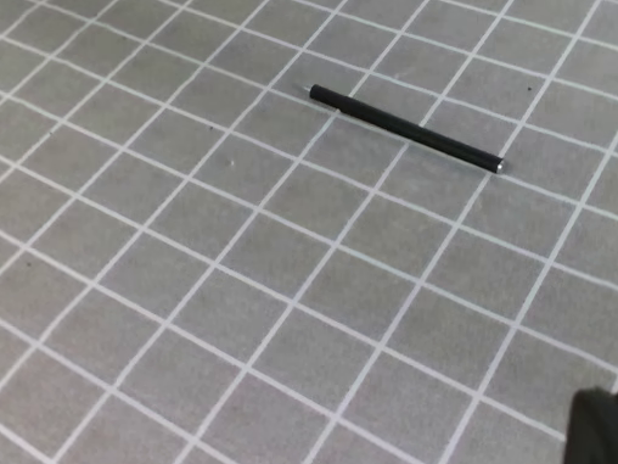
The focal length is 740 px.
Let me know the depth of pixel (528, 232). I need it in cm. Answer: approximately 37.6 cm
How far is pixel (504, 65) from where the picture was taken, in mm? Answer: approximately 452 mm
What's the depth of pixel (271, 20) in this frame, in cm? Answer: approximately 49.8 cm
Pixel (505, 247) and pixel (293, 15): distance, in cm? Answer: approximately 22.6 cm
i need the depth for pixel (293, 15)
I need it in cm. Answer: approximately 49.9 cm
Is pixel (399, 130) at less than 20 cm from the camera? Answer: no
